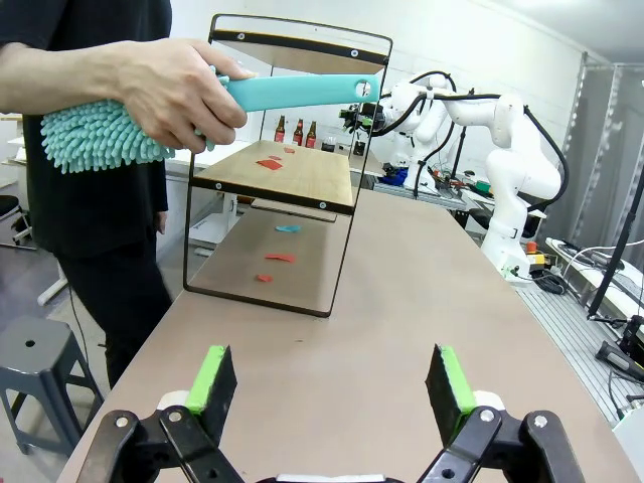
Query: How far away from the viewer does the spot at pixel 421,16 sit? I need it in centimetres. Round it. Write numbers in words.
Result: Two hundred eighty-seven centimetres
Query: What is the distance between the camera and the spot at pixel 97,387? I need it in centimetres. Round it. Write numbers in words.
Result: One hundred eight centimetres
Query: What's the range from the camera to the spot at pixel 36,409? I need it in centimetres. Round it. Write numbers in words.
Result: Ninety-four centimetres
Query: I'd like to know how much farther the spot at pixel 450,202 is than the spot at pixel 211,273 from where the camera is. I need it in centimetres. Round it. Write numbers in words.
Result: One hundred sixty-eight centimetres
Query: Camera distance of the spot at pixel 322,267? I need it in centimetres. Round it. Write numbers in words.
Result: Sixty-three centimetres
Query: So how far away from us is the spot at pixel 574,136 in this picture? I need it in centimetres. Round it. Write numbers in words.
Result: Three hundred forty-three centimetres
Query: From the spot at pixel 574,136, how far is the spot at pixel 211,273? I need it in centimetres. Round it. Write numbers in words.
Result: Four hundred forty centimetres
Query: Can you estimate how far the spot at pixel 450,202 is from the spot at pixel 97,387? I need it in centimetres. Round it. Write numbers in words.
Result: Two hundred thirteen centimetres
